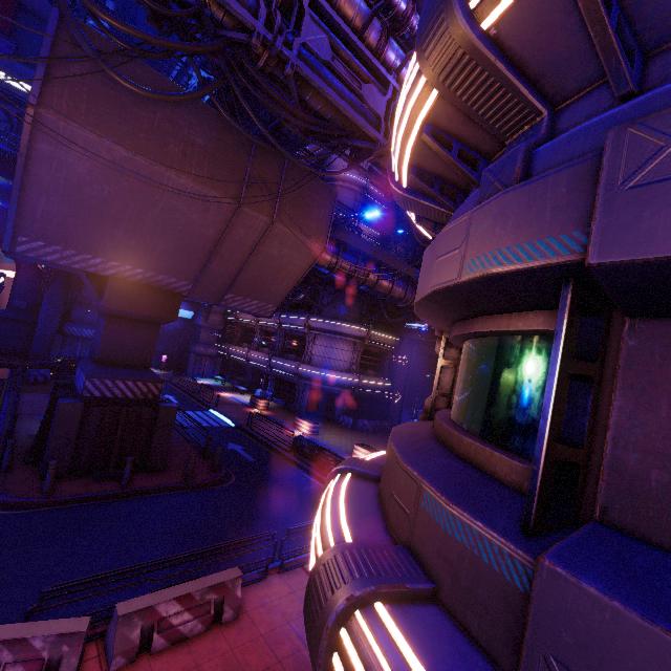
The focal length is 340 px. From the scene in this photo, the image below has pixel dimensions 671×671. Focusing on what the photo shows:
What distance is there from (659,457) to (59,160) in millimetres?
13489

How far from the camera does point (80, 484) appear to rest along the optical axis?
461 inches

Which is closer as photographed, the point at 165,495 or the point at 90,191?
the point at 90,191

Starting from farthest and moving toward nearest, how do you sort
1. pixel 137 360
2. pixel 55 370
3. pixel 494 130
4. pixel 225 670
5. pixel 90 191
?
pixel 55 370 → pixel 137 360 → pixel 90 191 → pixel 225 670 → pixel 494 130

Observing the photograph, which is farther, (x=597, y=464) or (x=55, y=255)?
(x=55, y=255)

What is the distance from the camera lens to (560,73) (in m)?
2.40

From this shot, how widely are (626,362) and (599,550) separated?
3.42ft

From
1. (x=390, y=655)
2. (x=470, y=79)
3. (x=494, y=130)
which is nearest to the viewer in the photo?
(x=390, y=655)

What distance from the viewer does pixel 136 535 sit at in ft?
32.7

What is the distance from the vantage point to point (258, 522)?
39.2 feet

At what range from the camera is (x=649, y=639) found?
1315mm

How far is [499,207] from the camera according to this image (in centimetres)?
254

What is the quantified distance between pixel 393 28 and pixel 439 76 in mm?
12101

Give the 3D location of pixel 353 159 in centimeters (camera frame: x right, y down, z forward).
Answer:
(75, -717, 1370)

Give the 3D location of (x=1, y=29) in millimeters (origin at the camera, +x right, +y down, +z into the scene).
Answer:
(-35427, -32424, 35594)

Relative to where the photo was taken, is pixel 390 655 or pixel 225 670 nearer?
pixel 390 655

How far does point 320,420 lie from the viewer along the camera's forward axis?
3027 centimetres

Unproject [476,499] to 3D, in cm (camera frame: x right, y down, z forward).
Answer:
(102, 118, 242)

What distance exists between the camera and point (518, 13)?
2221 millimetres

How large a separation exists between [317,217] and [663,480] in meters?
14.5

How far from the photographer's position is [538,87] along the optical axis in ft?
8.36

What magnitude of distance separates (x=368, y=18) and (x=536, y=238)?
1321cm

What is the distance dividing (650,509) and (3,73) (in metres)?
49.3
